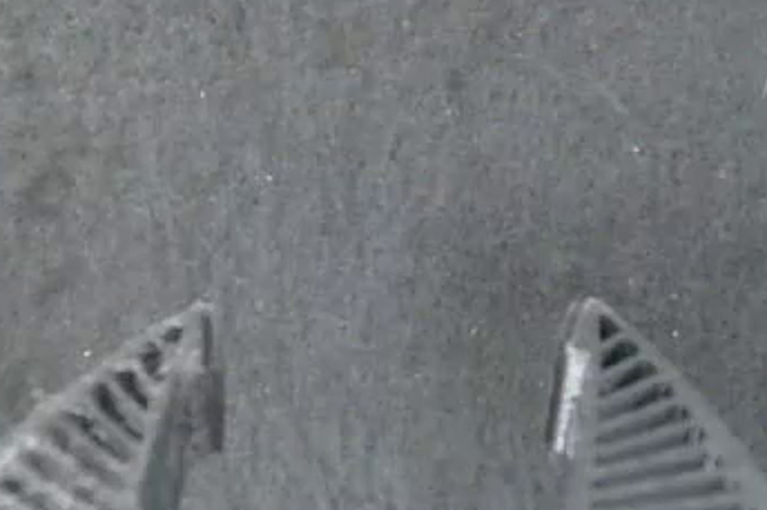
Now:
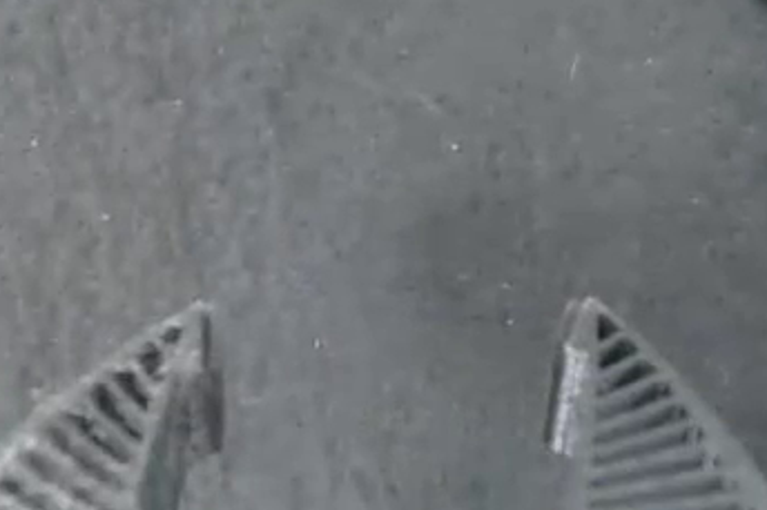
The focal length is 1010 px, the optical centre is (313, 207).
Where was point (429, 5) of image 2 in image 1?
[624, 2]
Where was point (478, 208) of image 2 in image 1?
[655, 214]
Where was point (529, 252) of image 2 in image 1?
[704, 265]
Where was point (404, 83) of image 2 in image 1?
[591, 78]
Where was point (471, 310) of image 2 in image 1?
[637, 316]
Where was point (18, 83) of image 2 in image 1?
[193, 33]
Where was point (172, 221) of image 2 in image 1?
[336, 190]
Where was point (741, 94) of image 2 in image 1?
out of view
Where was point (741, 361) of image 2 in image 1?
out of view
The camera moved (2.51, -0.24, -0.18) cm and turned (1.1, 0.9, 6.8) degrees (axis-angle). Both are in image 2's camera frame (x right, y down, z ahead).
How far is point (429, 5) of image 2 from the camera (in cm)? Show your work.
In image 1: (624, 2)
Lens distortion: small
Without the rotation = (624, 2) rotated by (-1.1, -0.9, -6.8) degrees = (581, -11)
Shift in x = 581 − 429 = 152 px
Pixels from centre = 581 − 313 = 268 px
Depth = (focal length × move right − pixels from centre × move ahead) / shift = (1010 × 2.51 − 268 × (-0.18)) / 152 = (2535.1 − (-48.24)) / 152 = 2583.34 / 152 = 17.0 cm
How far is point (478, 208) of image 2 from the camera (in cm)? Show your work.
In image 1: (655, 214)
Lens distortion: small
Without the rotation = (655, 214) rotated by (-1.1, -0.9, -6.8) degrees = (637, 194)
Shift in x = 637 − 478 = 159 px
Pixels from centre = 637 − 313 = 324 px
Depth = (focal length × move right − pixels from centre × move ahead) / shift = (1010 × 2.51 − 324 × (-0.18)) / 159 = (2535.1 − (-58.32)) / 159 = 2593.42 / 159 = 16.3 cm
